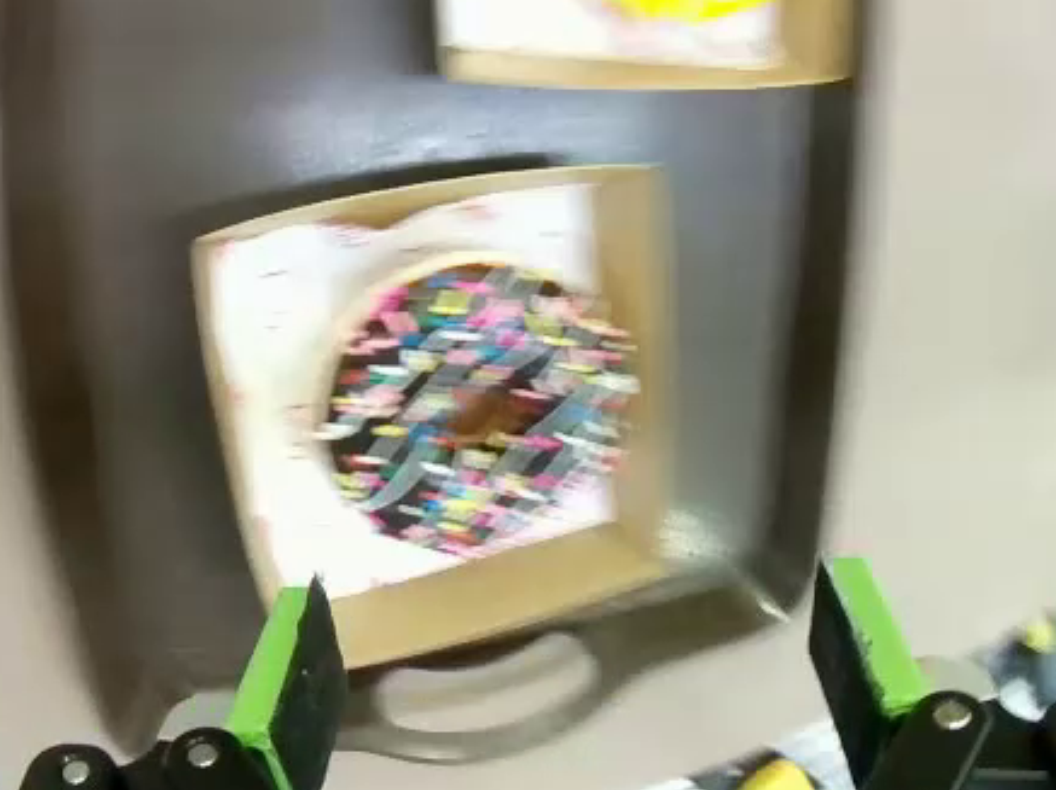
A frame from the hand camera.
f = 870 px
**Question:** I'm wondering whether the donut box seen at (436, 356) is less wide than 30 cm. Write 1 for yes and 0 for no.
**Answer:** 1

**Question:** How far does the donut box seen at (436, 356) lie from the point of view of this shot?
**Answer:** Roughly 24.1 cm from the viewpoint.

